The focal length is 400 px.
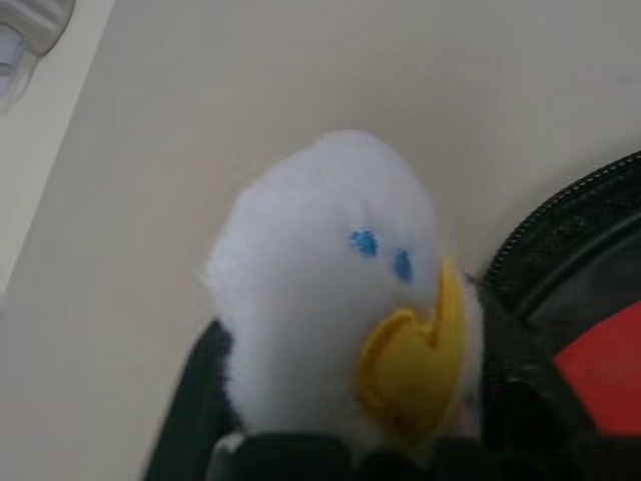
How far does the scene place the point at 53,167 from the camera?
38.2 cm

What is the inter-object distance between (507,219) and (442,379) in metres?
0.080

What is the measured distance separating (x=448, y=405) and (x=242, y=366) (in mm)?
33

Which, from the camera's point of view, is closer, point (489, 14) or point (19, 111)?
point (489, 14)

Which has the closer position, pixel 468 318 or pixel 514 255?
pixel 468 318

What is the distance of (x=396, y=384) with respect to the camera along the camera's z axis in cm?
6.1

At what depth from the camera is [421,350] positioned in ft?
0.208

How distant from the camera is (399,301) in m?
0.066

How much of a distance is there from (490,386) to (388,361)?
0.022 metres

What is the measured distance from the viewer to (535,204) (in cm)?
12.5

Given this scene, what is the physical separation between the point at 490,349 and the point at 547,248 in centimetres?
4.6

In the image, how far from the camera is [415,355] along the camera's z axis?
6.3cm

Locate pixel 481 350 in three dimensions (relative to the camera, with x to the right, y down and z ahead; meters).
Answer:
(0.031, 0.021, 0.075)

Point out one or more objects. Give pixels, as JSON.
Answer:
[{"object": "white duck charm", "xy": [331, 261]}]

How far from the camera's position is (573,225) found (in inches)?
4.15

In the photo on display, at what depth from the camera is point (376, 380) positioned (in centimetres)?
6.1

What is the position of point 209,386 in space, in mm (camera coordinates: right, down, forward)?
(-17, 22, 61)

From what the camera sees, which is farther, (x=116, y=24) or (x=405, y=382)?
(x=116, y=24)
